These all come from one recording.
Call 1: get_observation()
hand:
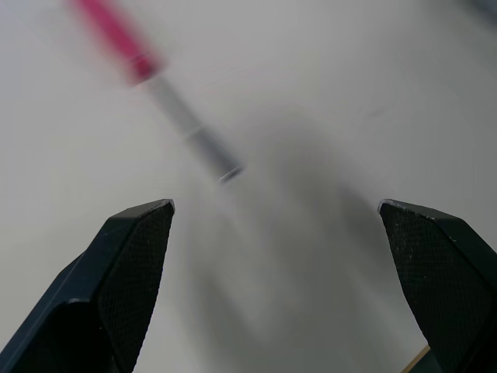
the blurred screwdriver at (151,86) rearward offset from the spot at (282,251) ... 1.5 inches
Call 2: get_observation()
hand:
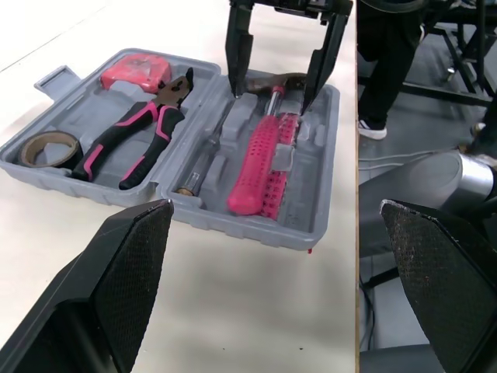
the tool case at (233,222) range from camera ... 7.9 inches
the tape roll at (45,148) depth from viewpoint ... 9.6 inches
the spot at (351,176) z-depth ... 10.3 inches
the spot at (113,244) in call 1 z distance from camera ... 2.5 inches
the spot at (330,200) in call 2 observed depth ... 9.4 inches
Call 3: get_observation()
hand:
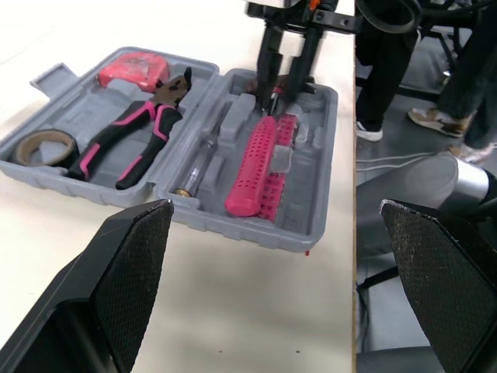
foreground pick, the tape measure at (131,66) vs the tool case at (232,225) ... the tool case
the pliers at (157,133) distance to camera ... 10.0 inches
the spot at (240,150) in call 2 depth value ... 10.2 inches
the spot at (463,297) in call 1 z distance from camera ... 2.5 inches
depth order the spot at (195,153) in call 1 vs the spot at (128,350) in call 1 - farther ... the spot at (195,153) in call 1
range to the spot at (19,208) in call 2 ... 8.2 inches
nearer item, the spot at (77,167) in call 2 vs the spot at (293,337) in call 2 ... the spot at (293,337) in call 2
